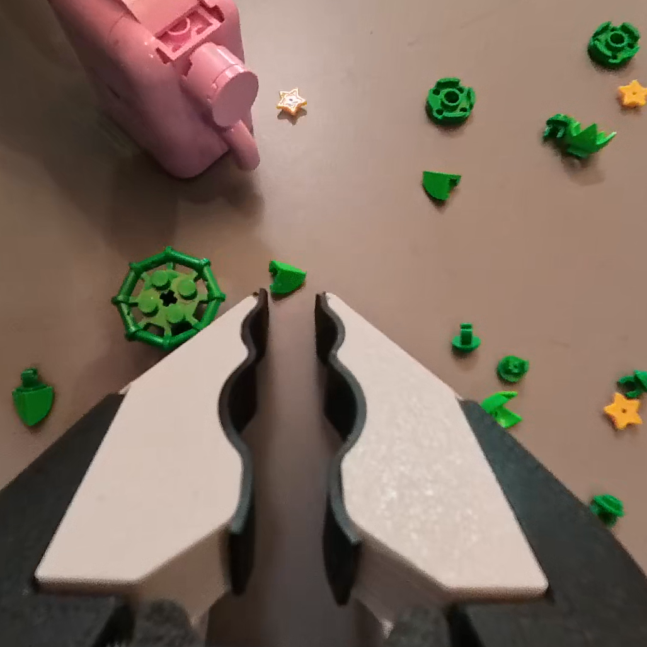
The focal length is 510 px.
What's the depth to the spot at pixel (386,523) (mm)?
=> It's roughly 71 millimeters from the lens.
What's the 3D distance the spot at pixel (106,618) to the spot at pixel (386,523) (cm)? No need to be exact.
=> Looks like 4 centimeters.
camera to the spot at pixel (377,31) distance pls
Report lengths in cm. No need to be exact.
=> Roughly 19 centimeters.
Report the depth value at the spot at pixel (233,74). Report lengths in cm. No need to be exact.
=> That's 13 centimeters.
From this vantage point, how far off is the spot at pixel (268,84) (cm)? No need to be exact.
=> Somewhere near 18 centimeters.
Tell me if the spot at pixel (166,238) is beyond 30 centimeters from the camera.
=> no
